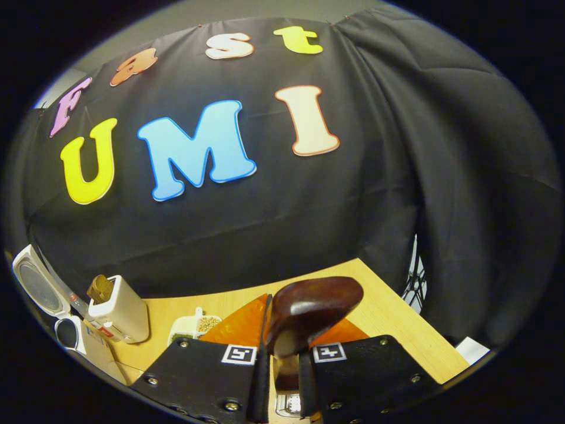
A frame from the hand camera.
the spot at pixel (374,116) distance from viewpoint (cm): 55.7
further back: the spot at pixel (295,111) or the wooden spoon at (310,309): spot at pixel (295,111)
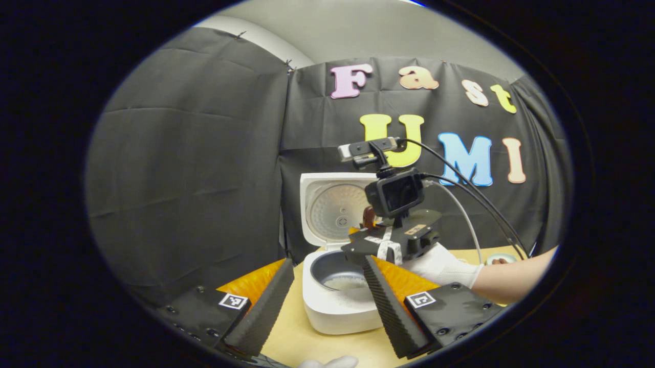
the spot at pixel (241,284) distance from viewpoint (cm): 8.5
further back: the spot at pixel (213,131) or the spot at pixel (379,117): spot at pixel (379,117)
